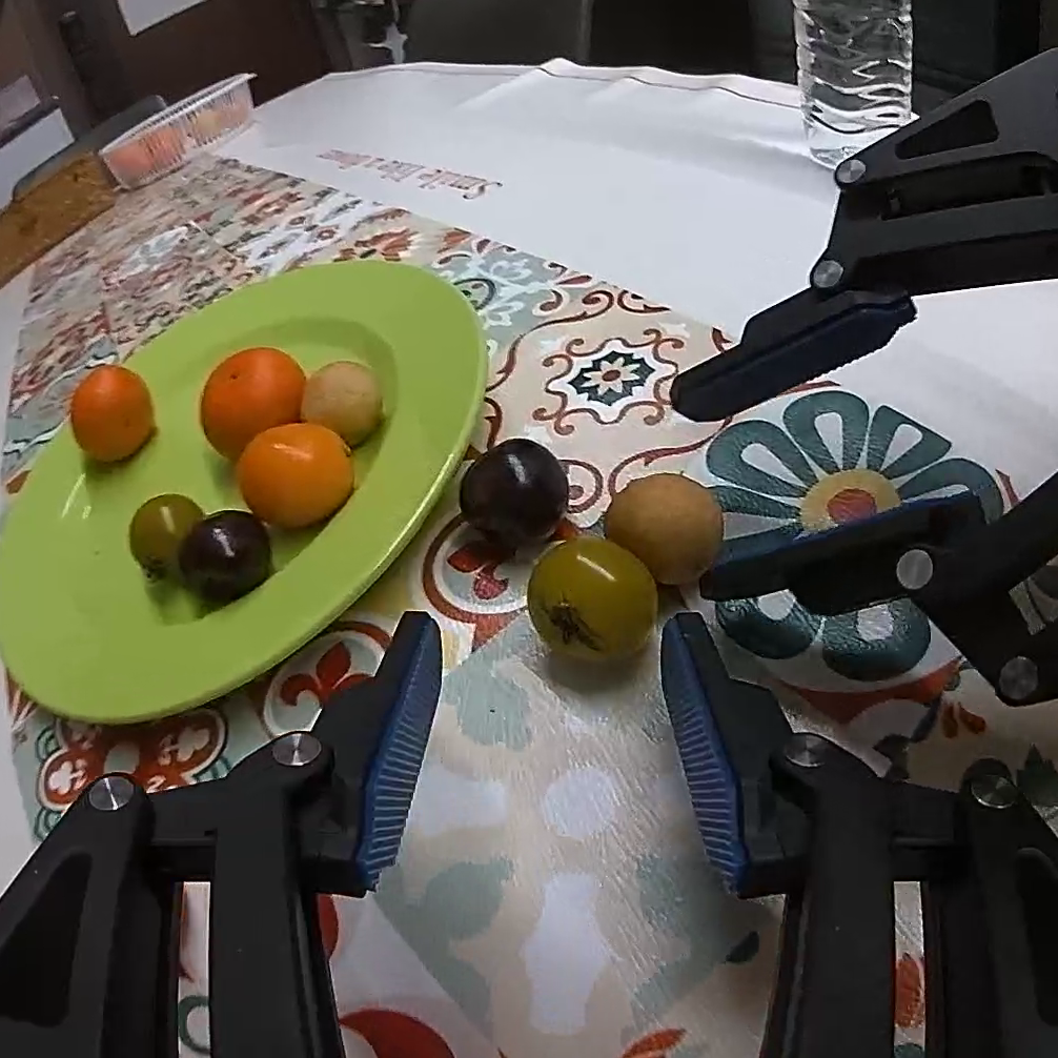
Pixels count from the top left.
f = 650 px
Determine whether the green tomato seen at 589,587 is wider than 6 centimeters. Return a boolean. False
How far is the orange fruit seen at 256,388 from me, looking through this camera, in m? Approx. 0.198 meters.
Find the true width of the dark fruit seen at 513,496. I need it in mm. Approx. 26 millimeters.
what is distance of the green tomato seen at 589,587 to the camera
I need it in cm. Approx. 13.4 centimeters.
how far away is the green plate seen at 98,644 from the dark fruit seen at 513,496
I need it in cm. Approx. 14.2 centimeters.
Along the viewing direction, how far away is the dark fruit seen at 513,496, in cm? Approx. 16.3 centimeters.
